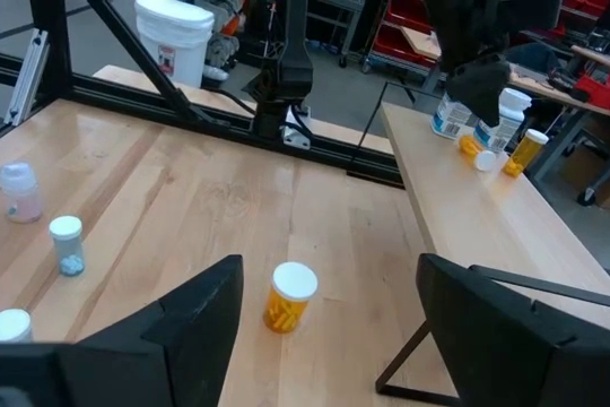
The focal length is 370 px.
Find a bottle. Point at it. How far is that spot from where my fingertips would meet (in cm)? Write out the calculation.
Where the fingertips would meet: pixel (329, 267), depth: about 10.9 cm
Bottle: pixel (15, 175), depth: about 37.4 cm
Forward = object depth - fingertip depth = 37.4 - 10.9 = 26.5 cm
Right of the fingertips: about -29.9 cm
Down from the fingertips: about -4.9 cm
Distance = sqrt(forward^2 + right^2 + down^2) = sqrt(26.5^2 + (-29.9)^2 + (-4.9)^2) = 40.3 cm
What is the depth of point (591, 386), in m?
0.05
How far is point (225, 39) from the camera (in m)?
2.92
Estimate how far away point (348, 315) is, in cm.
42.1
